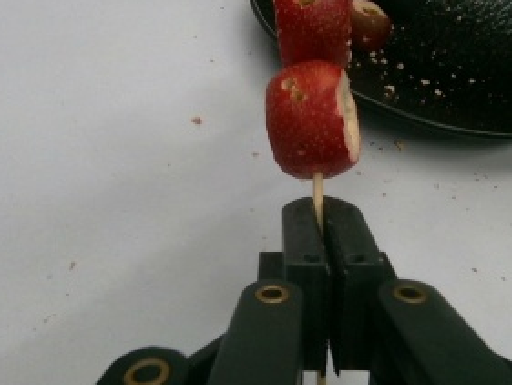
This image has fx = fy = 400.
The estimated depth of the cored red fruit at pixel (312, 130) from the camera is 8 cm.
Measured across, the cored red fruit at pixel (312, 130) comes to 2 cm.
Along the camera's viewing axis, the black plate is 23 cm out.
The black plate at pixel (481, 72) lies at a distance from the cored red fruit at pixel (312, 130) of about 19 cm.
